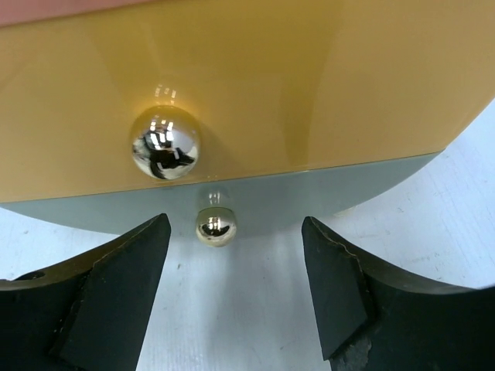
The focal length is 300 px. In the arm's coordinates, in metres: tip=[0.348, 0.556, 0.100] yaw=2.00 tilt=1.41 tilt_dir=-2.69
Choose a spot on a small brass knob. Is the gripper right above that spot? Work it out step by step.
Small brass knob: at (215, 226)
Spot straight below the gripper: (234, 223)
Offset right in the picture ≈ -0.009 m
Offset up in the picture ≈ 0.000 m
Picture right, in the arm's axes = (cos(yaw), sin(yaw)) = (cos(2.00), sin(2.00)) = (-0.416, 0.909)
Picture up, in the arm's axes = (-sin(yaw), cos(yaw)) = (-0.909, -0.416)
Move = offset right × picture right + offset up × picture up = -0.009 × (-0.416, 0.909) + 0.000 × (-0.909, -0.416) = (0.004, -0.008) m
New position = tip + move = (0.348, 0.556) + (0.004, -0.008) = (0.352, 0.548) m
Length of the move = √(0.004² + (-0.008)²) = 0.009 m
Lined up (within 0.02 m)? 0.009 < 0.02, so yes
